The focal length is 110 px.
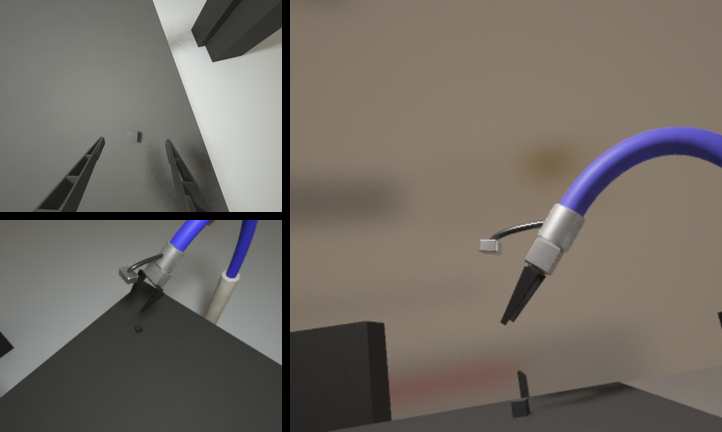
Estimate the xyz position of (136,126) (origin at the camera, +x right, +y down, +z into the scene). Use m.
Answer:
(-0.014, 0.056, 0.292)

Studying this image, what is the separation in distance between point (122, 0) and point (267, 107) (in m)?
1.510

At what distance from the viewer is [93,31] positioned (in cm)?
35.4

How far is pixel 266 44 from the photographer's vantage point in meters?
1.189

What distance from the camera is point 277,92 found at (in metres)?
1.068

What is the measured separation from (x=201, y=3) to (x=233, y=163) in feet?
5.888

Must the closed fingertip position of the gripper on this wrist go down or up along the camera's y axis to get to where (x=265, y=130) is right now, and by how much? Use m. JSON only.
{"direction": "down", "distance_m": 0.190}

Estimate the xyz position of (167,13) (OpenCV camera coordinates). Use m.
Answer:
(0.321, -1.092, 1.245)

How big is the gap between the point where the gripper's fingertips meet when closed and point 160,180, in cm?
20.7

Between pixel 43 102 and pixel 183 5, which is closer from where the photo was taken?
pixel 43 102

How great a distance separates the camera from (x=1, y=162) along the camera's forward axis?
26.5cm

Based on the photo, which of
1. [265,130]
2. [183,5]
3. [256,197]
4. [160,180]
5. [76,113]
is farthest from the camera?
[183,5]

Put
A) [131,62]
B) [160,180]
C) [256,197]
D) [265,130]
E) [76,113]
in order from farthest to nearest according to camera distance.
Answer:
[265,130] → [256,197] → [131,62] → [76,113] → [160,180]

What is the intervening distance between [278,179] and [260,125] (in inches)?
18.16

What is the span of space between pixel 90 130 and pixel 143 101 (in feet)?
0.538

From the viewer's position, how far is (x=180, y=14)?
4.087 ft

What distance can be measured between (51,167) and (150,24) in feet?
1.689

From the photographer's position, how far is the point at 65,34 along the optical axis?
348 mm

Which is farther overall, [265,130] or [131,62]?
[265,130]

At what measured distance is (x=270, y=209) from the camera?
851 millimetres

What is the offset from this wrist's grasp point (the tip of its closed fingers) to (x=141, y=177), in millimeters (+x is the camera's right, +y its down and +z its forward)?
(9, 137, 137)

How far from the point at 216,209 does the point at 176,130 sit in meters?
0.203

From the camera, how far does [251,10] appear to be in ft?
2.331

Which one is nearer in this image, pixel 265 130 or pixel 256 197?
pixel 256 197

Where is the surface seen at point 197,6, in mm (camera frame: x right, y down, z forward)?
(683, -1208, 1280)

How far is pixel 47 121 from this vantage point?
0.288 m

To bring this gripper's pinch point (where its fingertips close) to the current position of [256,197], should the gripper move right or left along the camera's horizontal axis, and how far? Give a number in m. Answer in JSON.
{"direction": "right", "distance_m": 0.955}
